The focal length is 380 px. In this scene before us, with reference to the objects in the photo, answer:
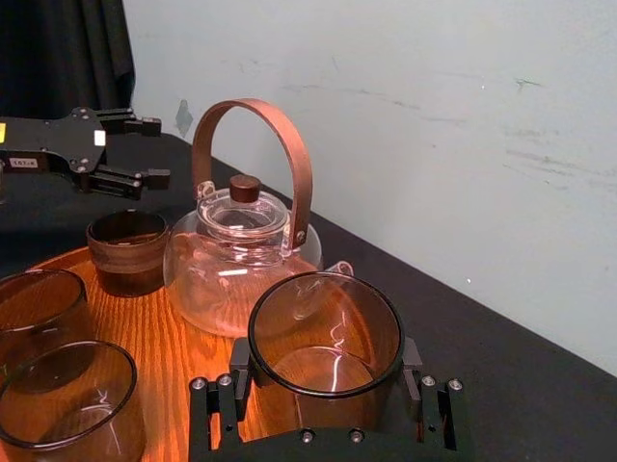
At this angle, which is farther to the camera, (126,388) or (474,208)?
(474,208)

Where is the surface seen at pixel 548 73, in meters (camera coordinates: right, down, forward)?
(0.204, -0.141, 0.323)

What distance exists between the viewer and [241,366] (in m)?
0.16

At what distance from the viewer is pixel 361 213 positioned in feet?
1.70

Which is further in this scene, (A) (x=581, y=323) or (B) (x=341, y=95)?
(B) (x=341, y=95)

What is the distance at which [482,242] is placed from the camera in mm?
407

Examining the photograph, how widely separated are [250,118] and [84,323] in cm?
45.4

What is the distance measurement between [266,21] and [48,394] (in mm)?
525

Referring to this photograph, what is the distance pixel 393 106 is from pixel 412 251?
0.18 meters

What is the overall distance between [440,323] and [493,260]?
0.308 feet

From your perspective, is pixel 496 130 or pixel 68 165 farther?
pixel 496 130

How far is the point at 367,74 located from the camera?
45.0 cm

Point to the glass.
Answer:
(326,336)

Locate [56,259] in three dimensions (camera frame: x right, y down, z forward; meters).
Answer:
(-0.252, 0.022, 0.374)

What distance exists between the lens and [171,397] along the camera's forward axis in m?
0.27

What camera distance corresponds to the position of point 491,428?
279 mm

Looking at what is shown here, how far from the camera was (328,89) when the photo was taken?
0.50 meters

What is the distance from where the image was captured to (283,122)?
27.4 centimetres
